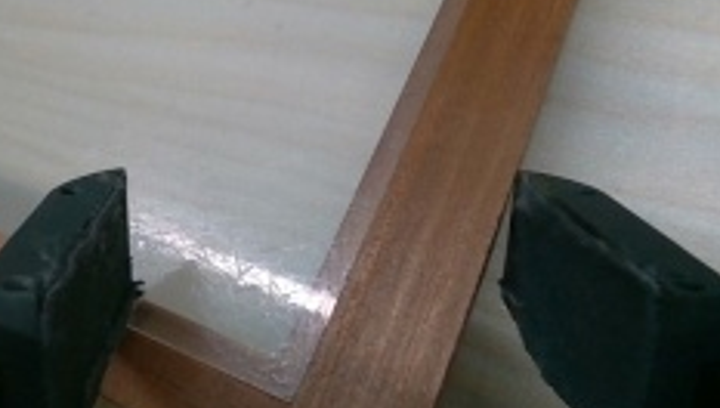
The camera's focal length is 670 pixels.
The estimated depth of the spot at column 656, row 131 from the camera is 0.145m.
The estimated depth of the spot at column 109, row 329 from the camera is 0.082m.
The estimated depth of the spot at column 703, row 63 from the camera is 0.148m.
